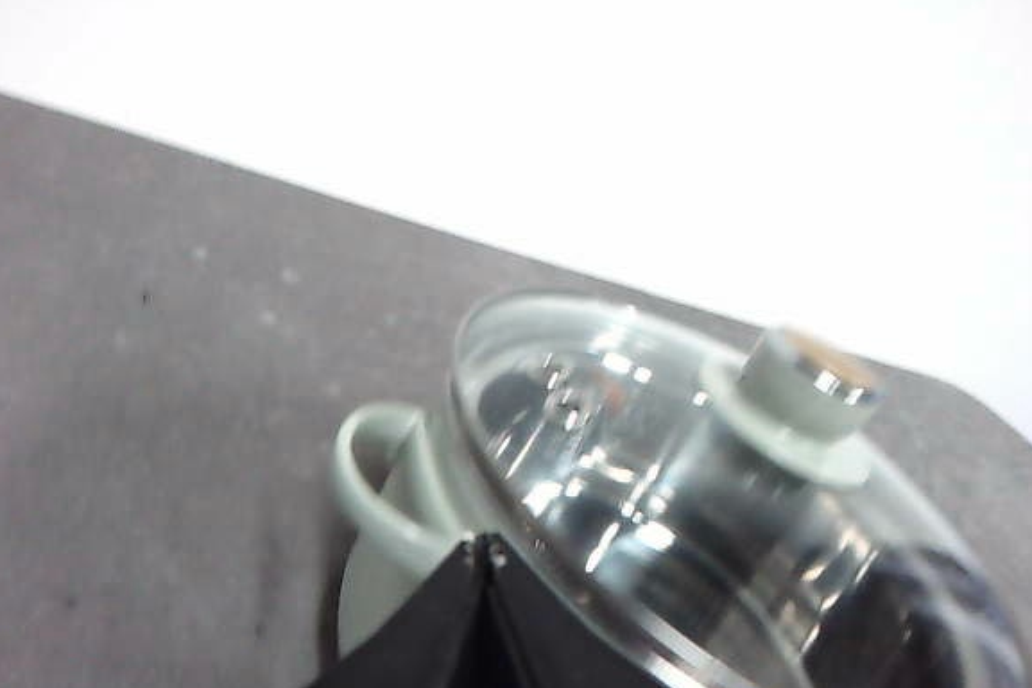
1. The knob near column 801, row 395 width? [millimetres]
43 millimetres
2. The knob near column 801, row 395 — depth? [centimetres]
27.3 centimetres
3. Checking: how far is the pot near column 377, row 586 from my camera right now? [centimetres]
29.4 centimetres
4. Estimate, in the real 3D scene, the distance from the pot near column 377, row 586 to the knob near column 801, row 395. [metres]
0.162 metres
